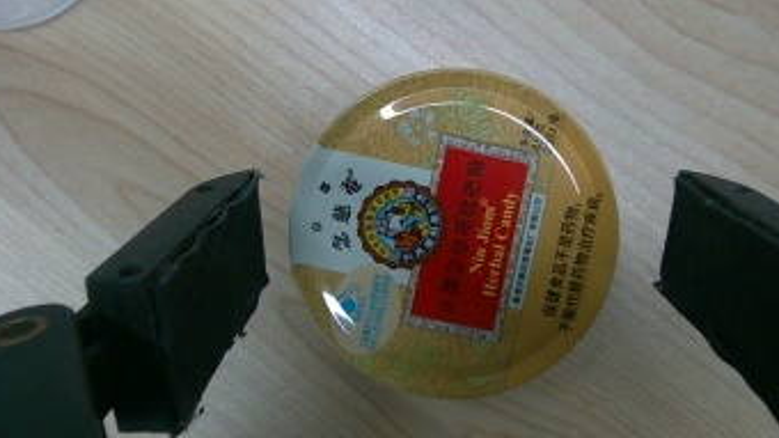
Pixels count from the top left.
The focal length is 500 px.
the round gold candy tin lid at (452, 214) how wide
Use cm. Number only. 6.7
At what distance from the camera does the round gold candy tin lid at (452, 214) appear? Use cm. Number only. 10.3
